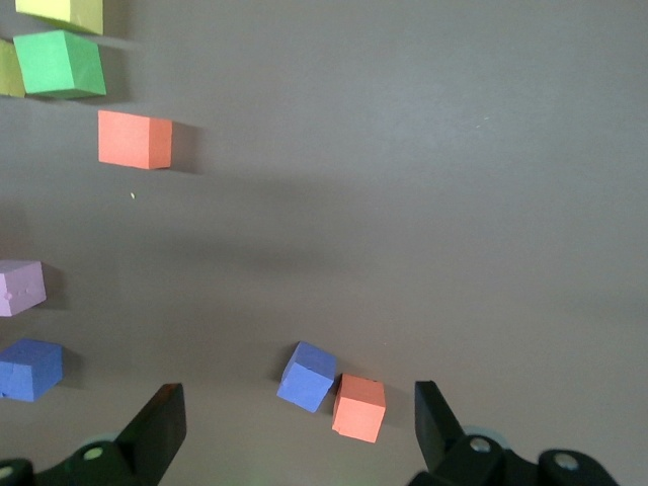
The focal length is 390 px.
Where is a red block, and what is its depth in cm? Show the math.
Position in the image: (134, 141)
Edge pixels: (130, 167), (137, 115)
Apparent size = √((137 - 130)² + (167 - 115)²) = 52 px
True size ≈ 5.9 cm
Distance = focal length · true size / apparent size = 390 · 5.9 / 52 = 44.2 cm
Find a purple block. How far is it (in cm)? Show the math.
Position in the image: (21, 277)
Edge pixels: (23, 260), (23, 310)
Apparent size = 310 - 260 = 50 px
True size ≈ 6.9 cm
Distance = focal length · true size / apparent size = 390 · 6.9 / 50 = 53.8 cm
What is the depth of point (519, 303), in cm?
53.4
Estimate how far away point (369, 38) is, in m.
0.465
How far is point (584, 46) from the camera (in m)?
0.454
